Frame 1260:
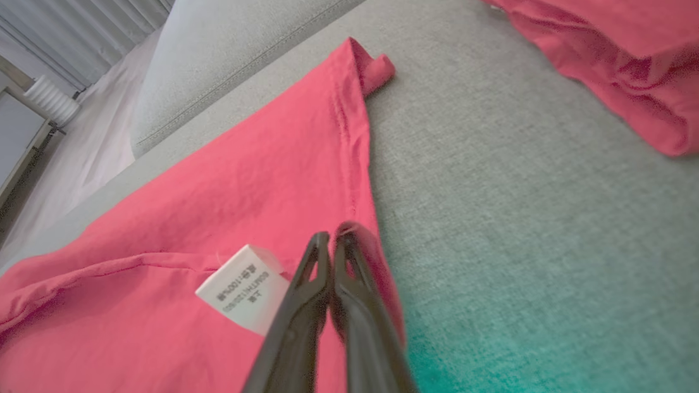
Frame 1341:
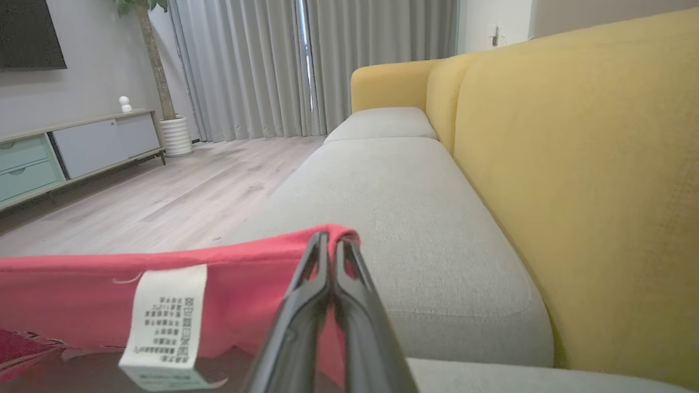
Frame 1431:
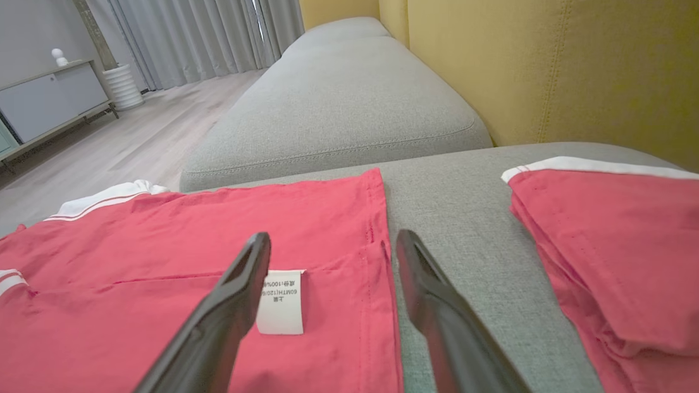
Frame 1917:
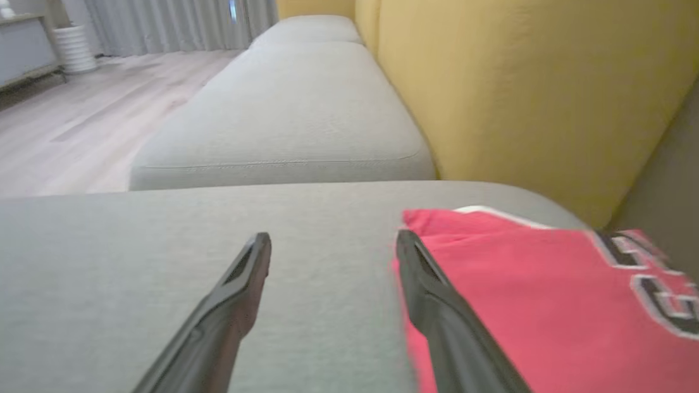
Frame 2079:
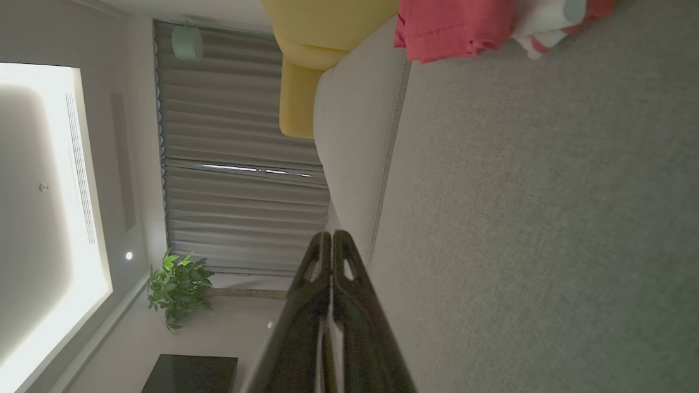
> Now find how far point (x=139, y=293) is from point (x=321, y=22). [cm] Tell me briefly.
It comes to 390.2 centimetres.
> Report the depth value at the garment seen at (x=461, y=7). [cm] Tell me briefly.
That's 19.7 centimetres.
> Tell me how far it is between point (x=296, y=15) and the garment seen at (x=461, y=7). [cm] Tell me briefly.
Best guess: 84.1 centimetres.
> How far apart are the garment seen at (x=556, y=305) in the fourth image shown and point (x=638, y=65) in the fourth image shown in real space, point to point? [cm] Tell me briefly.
It's about 40.0 centimetres.
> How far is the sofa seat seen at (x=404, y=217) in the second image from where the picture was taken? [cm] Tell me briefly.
Roughly 60.0 centimetres.
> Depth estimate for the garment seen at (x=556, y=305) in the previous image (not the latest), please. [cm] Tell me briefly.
Its depth is about 18.9 centimetres.
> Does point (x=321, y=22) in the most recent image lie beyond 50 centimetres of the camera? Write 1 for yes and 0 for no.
1
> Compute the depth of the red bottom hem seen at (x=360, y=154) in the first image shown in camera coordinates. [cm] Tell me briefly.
Looks like 14.8 centimetres.
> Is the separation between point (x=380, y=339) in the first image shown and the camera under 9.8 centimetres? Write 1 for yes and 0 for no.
1
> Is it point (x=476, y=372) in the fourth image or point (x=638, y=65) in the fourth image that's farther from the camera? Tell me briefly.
Point (x=638, y=65) in the fourth image is deeper.
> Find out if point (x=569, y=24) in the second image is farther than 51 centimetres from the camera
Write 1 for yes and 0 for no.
1
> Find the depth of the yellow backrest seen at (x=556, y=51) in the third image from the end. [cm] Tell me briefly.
That's 40.6 centimetres.
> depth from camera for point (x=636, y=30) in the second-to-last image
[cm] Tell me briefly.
Roughly 38.7 centimetres.
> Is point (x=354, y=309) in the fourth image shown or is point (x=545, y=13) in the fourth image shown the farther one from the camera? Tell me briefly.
Farther: point (x=545, y=13) in the fourth image shown
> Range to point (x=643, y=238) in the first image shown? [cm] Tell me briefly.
Maybe 9.3 centimetres.
